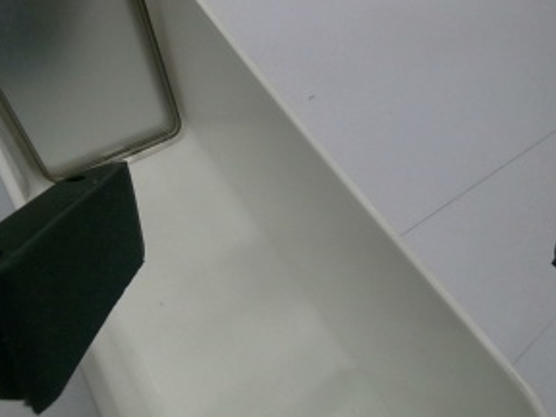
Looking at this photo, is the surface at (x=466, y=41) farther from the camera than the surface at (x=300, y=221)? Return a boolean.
True
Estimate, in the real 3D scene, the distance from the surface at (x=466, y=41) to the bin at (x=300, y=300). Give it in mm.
roughly 301 millimeters
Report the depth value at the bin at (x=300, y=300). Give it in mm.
Estimated at 214 millimeters.
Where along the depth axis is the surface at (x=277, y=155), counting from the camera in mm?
Looks like 181 millimeters.
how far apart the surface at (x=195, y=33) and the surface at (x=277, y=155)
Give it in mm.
Somewhere around 74 millimeters.
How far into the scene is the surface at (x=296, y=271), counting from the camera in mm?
The surface at (x=296, y=271) sits about 214 millimeters away.
